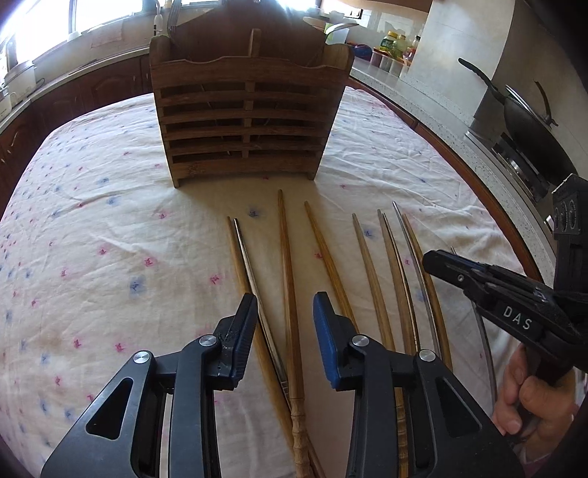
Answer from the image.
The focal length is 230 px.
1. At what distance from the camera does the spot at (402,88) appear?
~49cm.
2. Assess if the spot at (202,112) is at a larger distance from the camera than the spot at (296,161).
No.
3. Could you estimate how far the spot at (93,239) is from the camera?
~14cm.
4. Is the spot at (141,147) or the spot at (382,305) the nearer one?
The spot at (382,305).
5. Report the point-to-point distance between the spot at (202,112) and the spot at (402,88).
~65cm.
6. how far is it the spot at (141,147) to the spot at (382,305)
~30cm.
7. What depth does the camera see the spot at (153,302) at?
~13cm.
